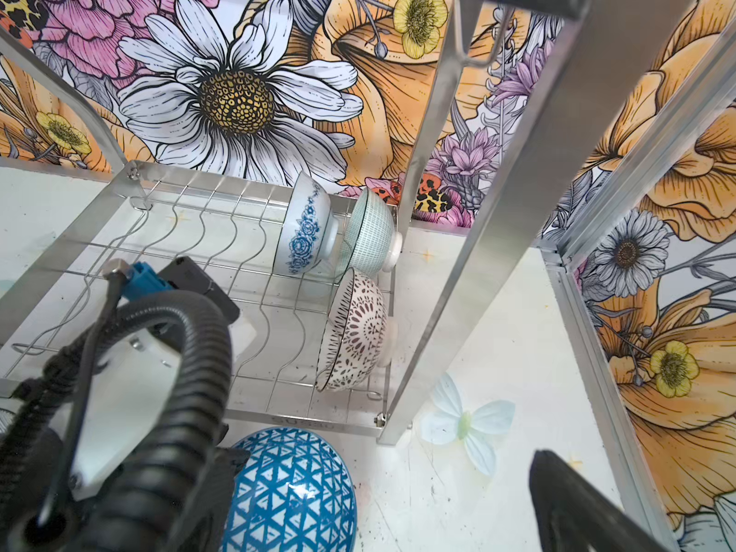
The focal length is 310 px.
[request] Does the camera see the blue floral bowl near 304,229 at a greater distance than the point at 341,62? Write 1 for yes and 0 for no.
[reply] 0
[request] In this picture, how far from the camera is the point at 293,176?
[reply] 52 centimetres
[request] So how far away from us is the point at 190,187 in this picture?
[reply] 47 centimetres
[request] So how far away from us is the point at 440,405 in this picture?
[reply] 35 centimetres
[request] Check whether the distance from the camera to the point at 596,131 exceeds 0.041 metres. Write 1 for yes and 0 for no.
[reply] 1
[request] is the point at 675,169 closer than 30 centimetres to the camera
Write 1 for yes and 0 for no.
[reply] 0
